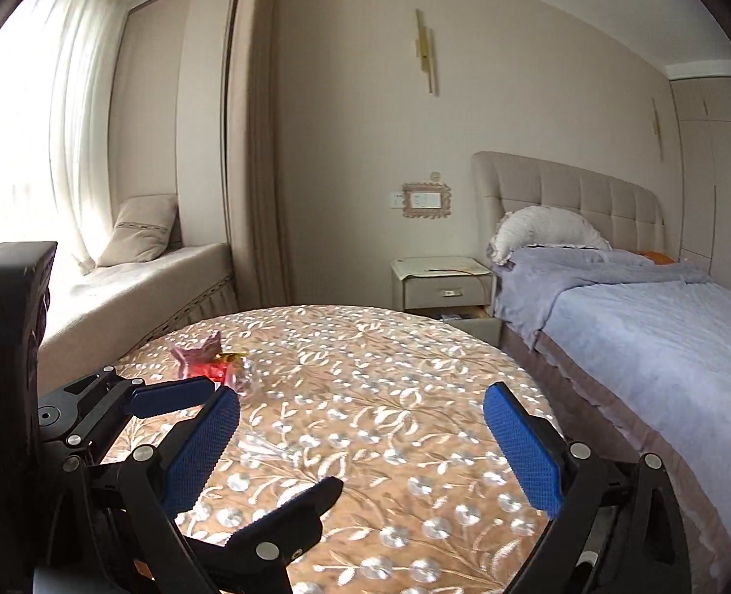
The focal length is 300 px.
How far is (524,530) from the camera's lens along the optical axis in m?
0.18

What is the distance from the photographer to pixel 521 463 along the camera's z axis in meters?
0.07

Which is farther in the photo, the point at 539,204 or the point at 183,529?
the point at 539,204

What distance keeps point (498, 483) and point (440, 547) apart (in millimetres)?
93

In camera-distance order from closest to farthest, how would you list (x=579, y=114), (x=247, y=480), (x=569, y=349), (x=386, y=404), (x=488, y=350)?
(x=247, y=480) → (x=386, y=404) → (x=488, y=350) → (x=569, y=349) → (x=579, y=114)

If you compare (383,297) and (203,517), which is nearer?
(203,517)

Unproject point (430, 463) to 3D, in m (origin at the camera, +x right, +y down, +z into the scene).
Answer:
(0.068, 0.172, 0.276)

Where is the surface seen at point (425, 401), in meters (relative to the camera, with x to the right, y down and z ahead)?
(0.080, 0.137, 0.380)

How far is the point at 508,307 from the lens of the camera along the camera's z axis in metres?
1.25

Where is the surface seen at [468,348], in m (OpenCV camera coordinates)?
(0.182, 0.090, 0.512)

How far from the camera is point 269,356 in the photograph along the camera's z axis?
1.668 feet

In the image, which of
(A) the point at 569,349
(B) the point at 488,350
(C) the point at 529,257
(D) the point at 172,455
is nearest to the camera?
(D) the point at 172,455

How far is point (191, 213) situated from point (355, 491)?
133.0 cm

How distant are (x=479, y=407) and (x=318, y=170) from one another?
1484mm

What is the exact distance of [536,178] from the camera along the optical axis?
1486 millimetres

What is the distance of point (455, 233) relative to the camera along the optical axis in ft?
5.49

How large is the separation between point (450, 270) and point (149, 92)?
1.82 meters

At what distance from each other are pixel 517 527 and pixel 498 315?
1.25 meters

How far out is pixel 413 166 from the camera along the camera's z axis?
155.0 cm

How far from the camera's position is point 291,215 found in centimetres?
158.5

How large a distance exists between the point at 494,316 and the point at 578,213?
0.98 m

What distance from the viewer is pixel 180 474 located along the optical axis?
63mm

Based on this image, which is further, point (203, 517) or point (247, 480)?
point (247, 480)
